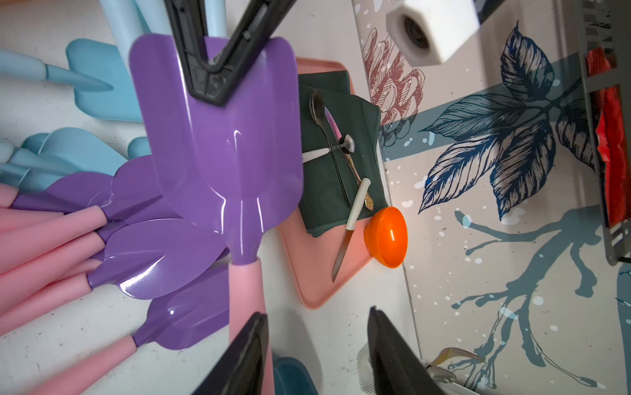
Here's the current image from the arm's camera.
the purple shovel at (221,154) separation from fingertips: 91mm
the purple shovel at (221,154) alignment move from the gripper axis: left 52mm, up 53mm
